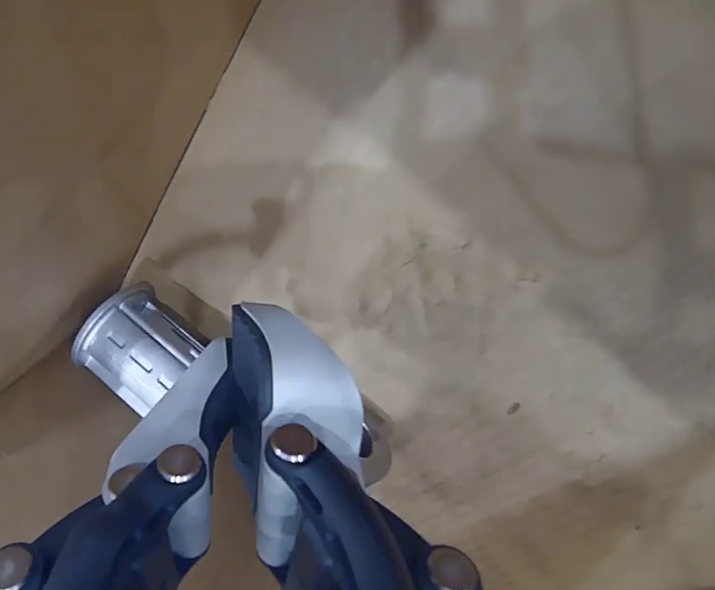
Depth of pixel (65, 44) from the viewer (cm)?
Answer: About 7.9 centimetres.
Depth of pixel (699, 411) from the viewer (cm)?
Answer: About 17.3 centimetres.
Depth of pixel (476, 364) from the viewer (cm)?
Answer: About 18.2 centimetres.
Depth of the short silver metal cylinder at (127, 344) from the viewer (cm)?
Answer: About 17.1 centimetres.
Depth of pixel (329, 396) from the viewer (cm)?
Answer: About 9.4 centimetres.
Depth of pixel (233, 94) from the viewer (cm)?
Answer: About 15.5 centimetres.
